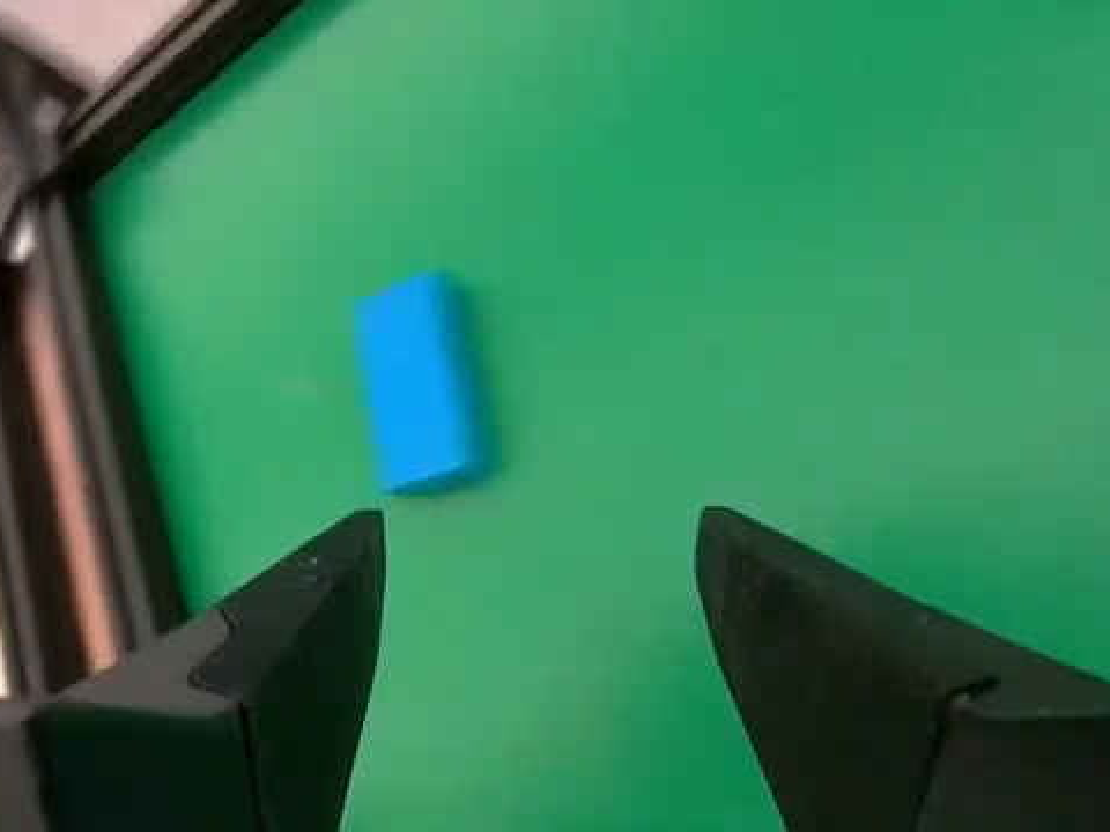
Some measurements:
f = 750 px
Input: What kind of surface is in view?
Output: A plain green surface with dark edging
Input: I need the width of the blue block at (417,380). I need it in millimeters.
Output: 35
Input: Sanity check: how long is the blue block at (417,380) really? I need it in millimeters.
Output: 63
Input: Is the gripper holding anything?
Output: No, nothing is between the gripper's jaws.
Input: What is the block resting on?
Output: The blue block is on a green surface.
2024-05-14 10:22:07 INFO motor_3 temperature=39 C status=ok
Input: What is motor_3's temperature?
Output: 39 C
